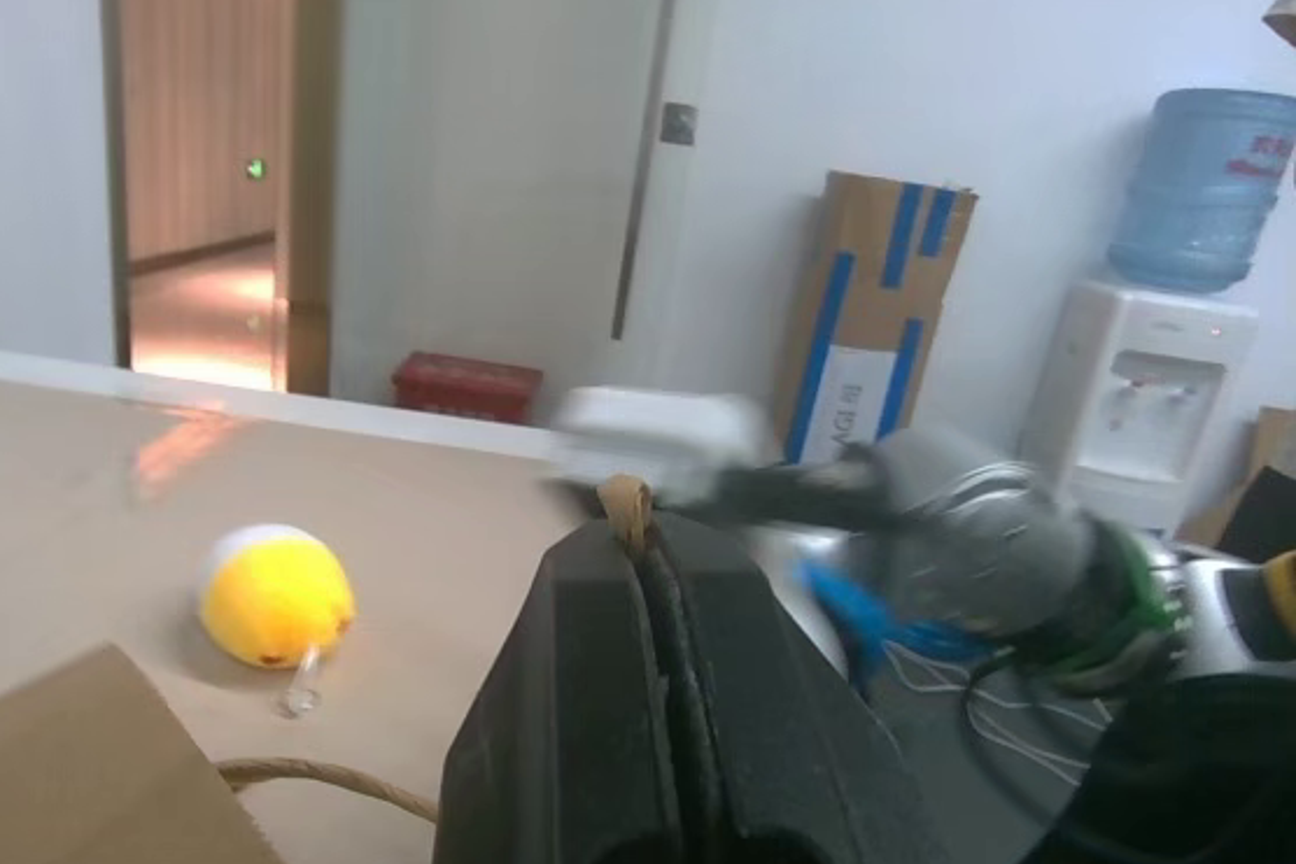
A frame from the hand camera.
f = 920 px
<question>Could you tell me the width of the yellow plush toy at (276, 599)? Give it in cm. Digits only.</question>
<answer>7.5</answer>
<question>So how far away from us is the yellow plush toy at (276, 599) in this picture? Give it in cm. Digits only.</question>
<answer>40.9</answer>
